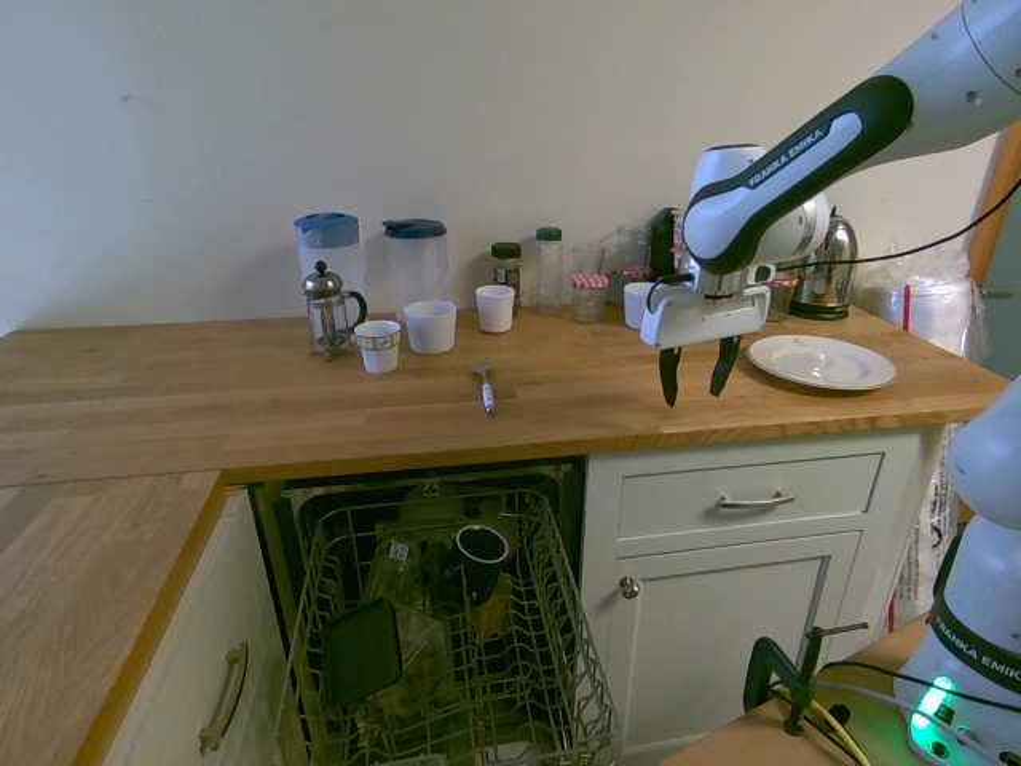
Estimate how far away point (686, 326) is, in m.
0.853
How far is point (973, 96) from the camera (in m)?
0.523
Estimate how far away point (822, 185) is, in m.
0.603
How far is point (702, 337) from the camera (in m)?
0.873
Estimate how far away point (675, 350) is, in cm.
87.1
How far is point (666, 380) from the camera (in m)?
0.903
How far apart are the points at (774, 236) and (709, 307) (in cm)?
18.0
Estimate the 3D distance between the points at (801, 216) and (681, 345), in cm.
22.6
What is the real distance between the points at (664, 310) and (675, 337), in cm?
4.7
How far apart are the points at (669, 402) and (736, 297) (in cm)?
17.1
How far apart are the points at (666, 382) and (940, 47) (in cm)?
48.5
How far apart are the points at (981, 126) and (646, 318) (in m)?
0.397
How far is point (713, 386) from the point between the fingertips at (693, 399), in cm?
4.2
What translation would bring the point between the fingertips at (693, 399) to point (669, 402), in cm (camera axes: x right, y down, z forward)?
-4.1, 0.4, -2.4
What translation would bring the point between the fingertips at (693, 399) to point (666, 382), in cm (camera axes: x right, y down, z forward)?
-4.8, -2.6, -3.5
